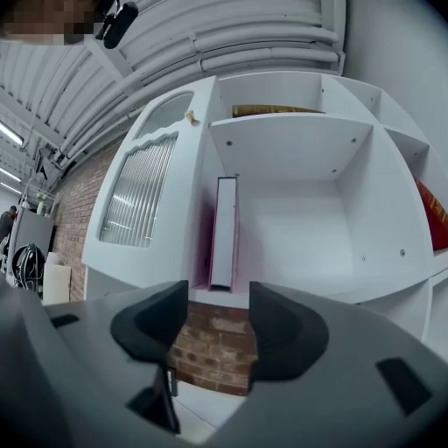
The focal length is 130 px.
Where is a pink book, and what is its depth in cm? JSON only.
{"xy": [224, 232], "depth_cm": 17.5}
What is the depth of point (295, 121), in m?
0.21
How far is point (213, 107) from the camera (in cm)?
29.7
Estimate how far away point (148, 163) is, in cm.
26.0
